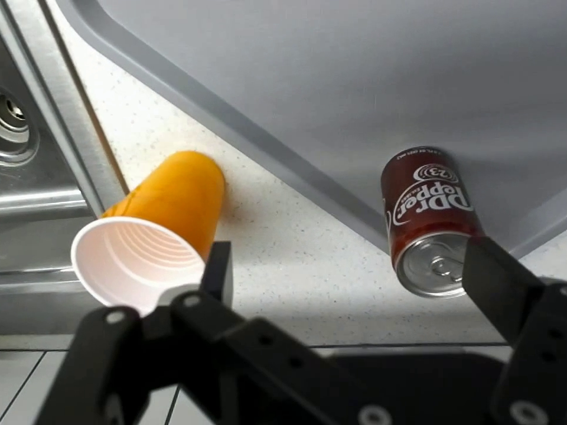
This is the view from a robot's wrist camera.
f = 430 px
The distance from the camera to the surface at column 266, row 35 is 29 centimetres.
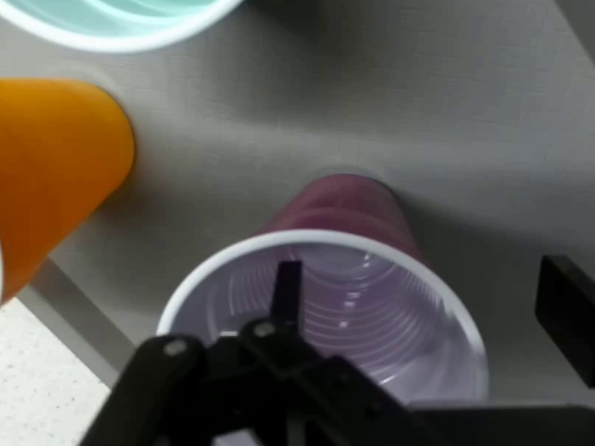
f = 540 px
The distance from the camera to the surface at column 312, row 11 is 23 centimetres.
